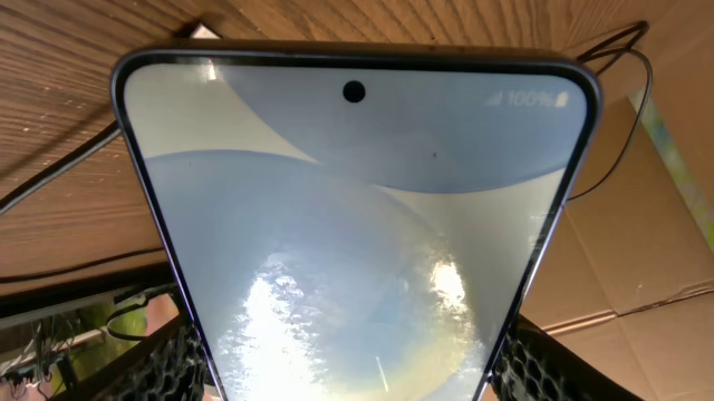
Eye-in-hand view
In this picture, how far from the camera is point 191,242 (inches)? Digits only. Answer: 2.7
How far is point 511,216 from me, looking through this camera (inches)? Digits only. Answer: 2.6
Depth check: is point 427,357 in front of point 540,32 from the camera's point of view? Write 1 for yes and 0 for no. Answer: 1
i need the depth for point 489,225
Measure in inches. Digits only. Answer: 2.6
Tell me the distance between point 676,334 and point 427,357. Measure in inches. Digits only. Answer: 39.5
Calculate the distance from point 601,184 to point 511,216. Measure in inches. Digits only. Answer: 36.6
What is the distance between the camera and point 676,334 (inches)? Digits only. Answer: 30.8
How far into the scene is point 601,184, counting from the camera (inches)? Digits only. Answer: 32.5
